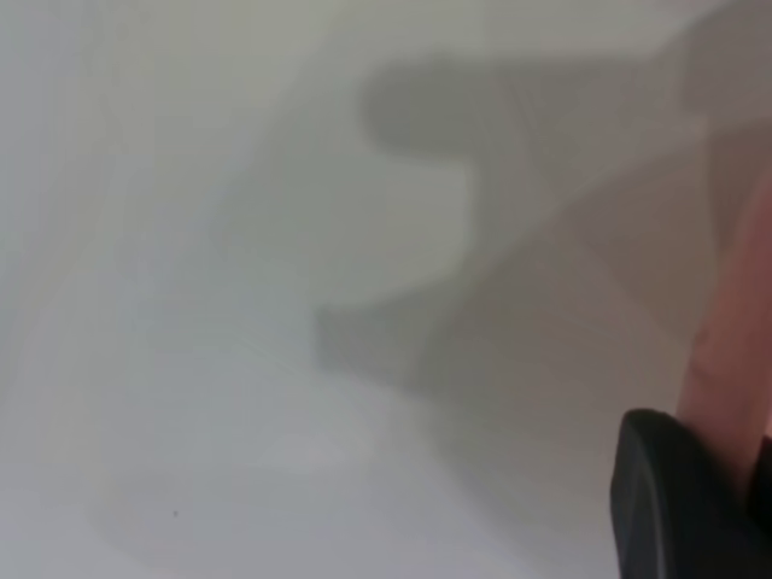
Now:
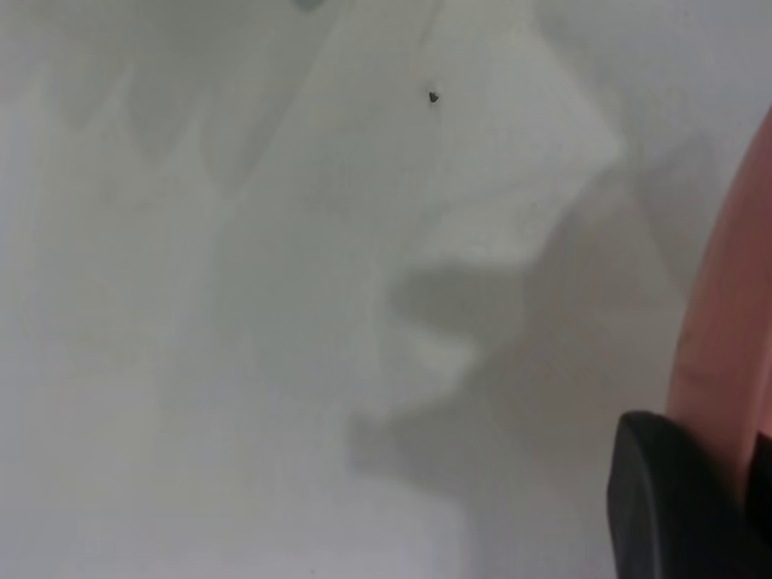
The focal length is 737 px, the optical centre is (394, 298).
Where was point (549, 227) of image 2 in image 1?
out of view
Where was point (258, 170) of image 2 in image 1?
out of view
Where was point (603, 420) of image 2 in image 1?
out of view
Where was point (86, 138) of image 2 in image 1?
out of view
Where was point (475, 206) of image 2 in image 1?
out of view
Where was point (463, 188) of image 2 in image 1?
out of view
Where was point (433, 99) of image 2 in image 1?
out of view
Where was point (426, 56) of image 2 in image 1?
out of view
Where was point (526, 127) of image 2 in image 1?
out of view
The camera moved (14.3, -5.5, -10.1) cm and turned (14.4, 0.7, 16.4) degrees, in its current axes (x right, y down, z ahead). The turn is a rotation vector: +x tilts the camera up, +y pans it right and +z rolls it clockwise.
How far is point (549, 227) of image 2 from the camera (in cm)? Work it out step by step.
Match in image 1: out of view, so can't triangulate
Estimated depth ≈ 33.3 cm
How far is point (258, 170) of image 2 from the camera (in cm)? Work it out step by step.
Match in image 1: out of view, so can't triangulate
Estimated depth ≈ 34.3 cm
